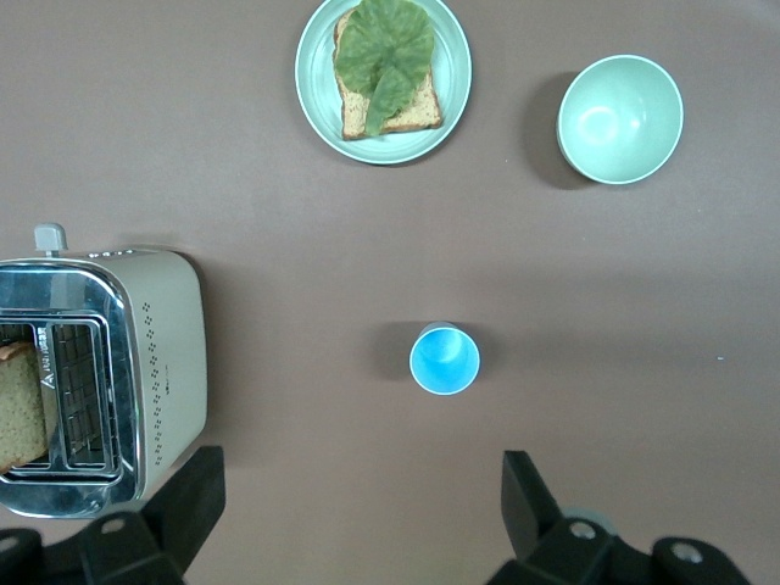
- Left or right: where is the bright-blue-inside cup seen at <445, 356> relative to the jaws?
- From what I can see, right.
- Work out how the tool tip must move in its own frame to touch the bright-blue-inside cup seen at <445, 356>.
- Shift 7.4 cm to the right, 4.9 cm down and 42.7 cm forward.
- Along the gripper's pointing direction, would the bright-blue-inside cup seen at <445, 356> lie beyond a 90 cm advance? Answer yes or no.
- No
